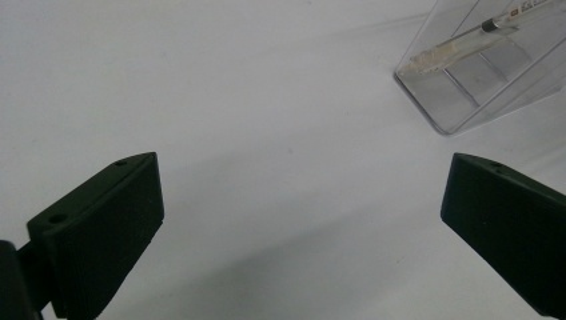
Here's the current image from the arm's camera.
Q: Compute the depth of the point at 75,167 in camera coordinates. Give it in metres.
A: 0.145 m
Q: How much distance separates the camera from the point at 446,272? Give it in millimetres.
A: 143 mm
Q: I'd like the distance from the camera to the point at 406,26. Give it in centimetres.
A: 23.6 cm
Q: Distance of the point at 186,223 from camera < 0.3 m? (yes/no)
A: yes
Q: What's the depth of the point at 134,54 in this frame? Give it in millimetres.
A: 186 mm
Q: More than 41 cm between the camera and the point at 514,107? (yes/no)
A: no
